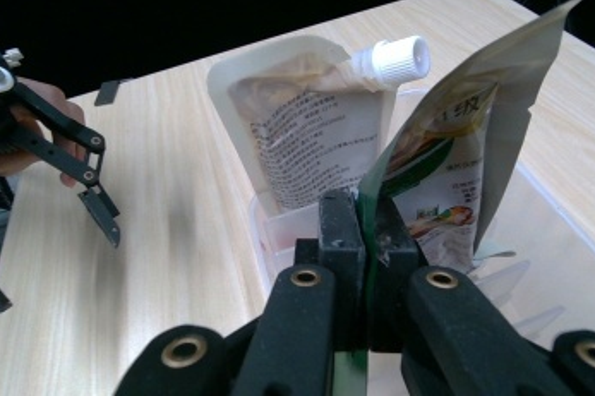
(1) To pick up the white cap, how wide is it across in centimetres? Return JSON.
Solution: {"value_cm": 1.5}
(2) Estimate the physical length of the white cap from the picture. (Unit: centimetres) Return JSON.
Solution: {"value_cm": 2.4}
